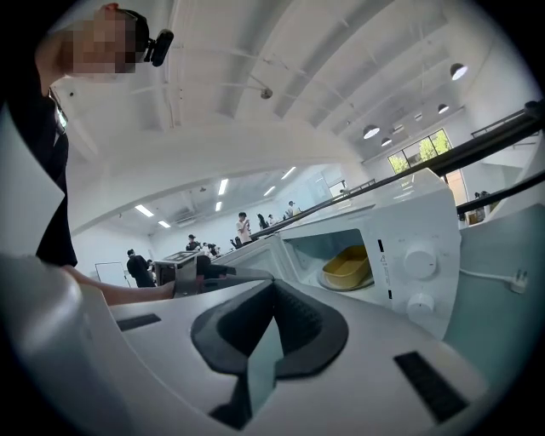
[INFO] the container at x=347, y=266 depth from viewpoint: 38.0 centimeters.
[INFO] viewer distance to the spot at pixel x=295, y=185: 546.5 centimeters.
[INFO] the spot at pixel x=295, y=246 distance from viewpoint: 47.3 centimeters.
